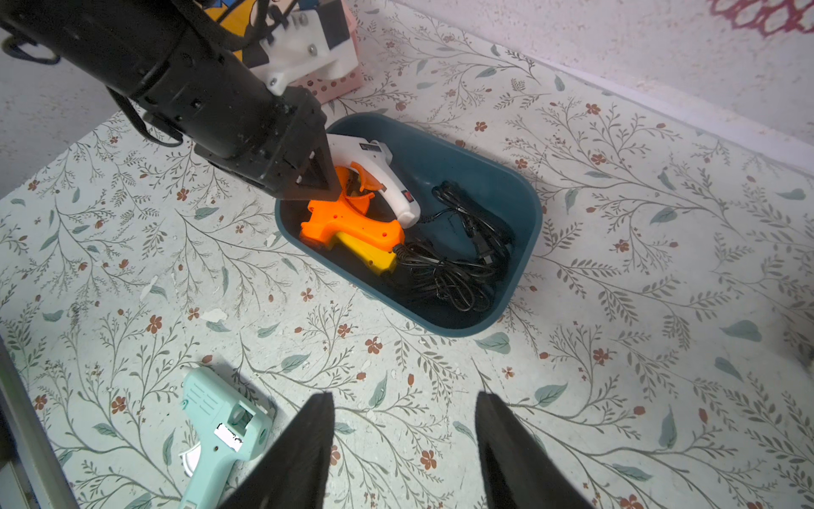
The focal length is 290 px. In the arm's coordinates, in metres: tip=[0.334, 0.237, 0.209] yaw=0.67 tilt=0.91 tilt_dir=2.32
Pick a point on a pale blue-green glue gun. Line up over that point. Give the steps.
Pale blue-green glue gun: at (233, 426)
Spot straight below the gripper: (426, 400)
Gap right in the picture ≈ -0.175 m
Gap up in the picture ≈ -0.021 m
Picture right, in the arm's axes = (cos(yaw), sin(yaw)) = (cos(0.67), sin(0.67)) = (0.784, 0.621)
Picture up, in the arm's axes = (-sin(yaw), cos(yaw)) = (-0.621, 0.784)
Move = gap right * picture right + gap up * picture up = -0.175 * (0.784, 0.621) + (-0.021) * (-0.621, 0.784) = (-0.124, -0.125) m
Goal = tip + move = (0.334, 0.237) + (-0.124, -0.125) = (0.210, 0.112) m
Distance to move = sqrt((-0.124)^2 + (-0.125)^2) = 0.176 m
Lined up before moving (within 0.02 m)? 0.176 >= 0.02, so no
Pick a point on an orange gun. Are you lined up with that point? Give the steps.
Orange gun: at (337, 216)
Spot straight below the gripper: (426, 400)
Gap right in the picture ≈ -0.087 m
Gap up in the picture ≈ 0.165 m
Picture right, in the arm's axes = (cos(yaw), sin(yaw)) = (cos(0.67), sin(0.67)) = (0.784, 0.621)
Picture up, in the arm's axes = (-sin(yaw), cos(yaw)) = (-0.621, 0.784)
Move = gap right * picture right + gap up * picture up = -0.087 * (0.784, 0.621) + 0.165 * (-0.621, 0.784) = (-0.171, 0.075) m
Goal = tip + move = (0.334, 0.237) + (-0.171, 0.075) = (0.163, 0.312) m
Distance to move = sqrt((-0.171)^2 + 0.075^2) = 0.187 m
Lined up (within 0.02 m)? 0.187 >= 0.02, so no
